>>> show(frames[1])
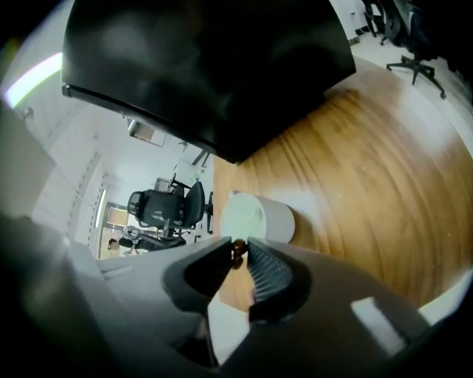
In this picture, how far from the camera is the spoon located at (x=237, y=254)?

0.10 meters

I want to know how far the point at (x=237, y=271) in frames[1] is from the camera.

0.22 meters

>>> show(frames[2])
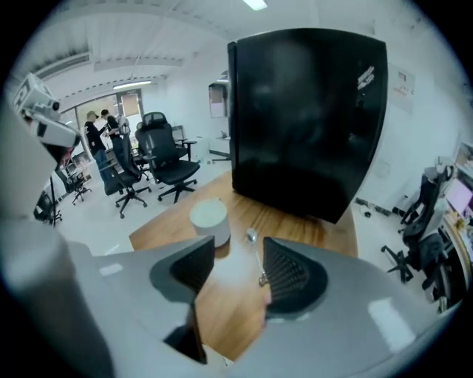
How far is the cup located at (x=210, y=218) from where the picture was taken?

0.23 meters

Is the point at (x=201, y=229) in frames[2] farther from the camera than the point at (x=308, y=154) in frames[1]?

yes

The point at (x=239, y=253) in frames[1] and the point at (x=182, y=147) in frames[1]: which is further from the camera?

the point at (x=182, y=147) in frames[1]

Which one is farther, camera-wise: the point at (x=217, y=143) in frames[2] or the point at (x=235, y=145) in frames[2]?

the point at (x=217, y=143) in frames[2]

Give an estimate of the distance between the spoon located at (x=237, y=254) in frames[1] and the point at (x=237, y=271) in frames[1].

0.17 meters

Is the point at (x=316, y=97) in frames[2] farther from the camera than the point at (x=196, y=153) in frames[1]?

no

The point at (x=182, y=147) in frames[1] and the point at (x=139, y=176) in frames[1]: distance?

2.13 meters

